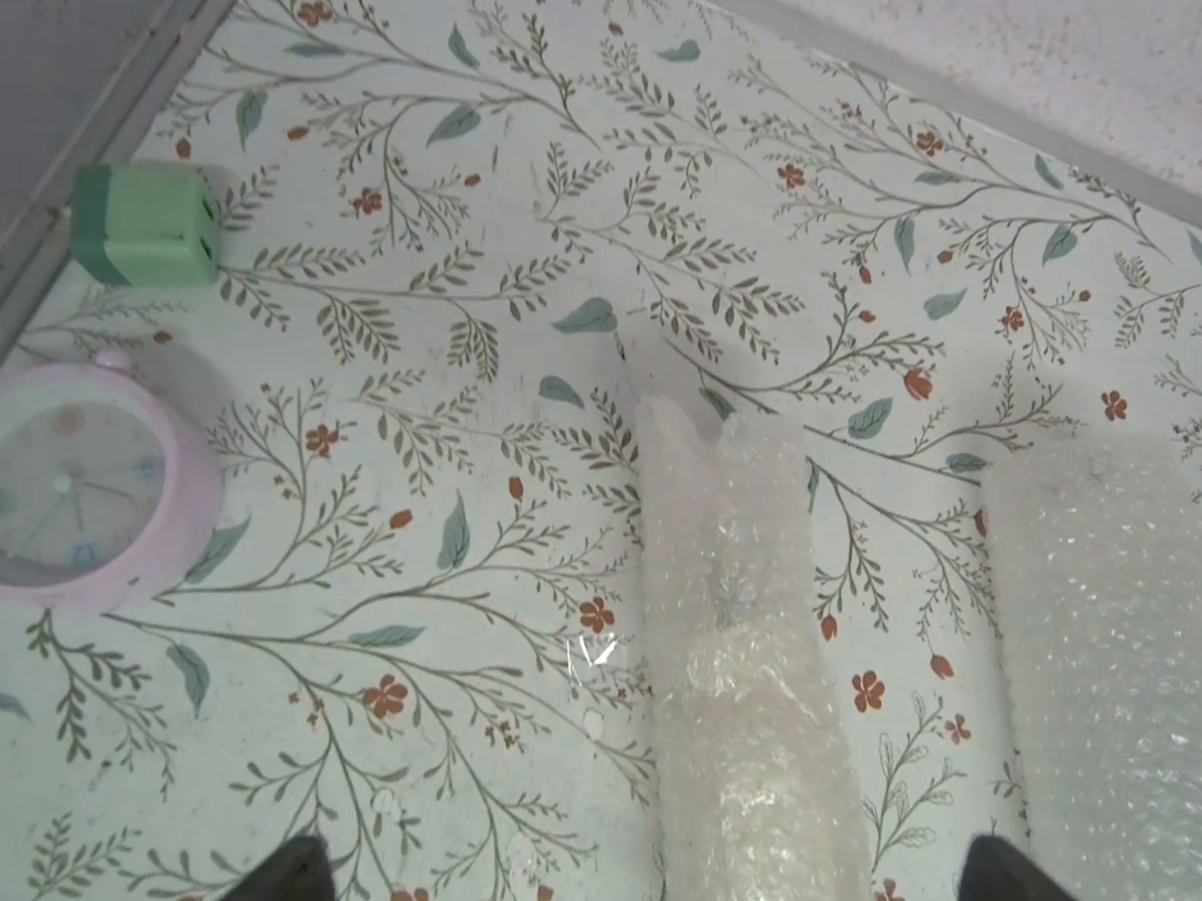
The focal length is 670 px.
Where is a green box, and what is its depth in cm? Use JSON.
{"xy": [140, 207], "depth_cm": 27.6}
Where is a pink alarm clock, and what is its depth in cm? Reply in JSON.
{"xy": [68, 488], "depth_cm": 24.3}
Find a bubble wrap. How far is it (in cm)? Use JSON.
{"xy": [1154, 786], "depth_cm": 24.1}
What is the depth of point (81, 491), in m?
0.244
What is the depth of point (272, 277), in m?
0.300
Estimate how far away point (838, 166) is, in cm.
36.5
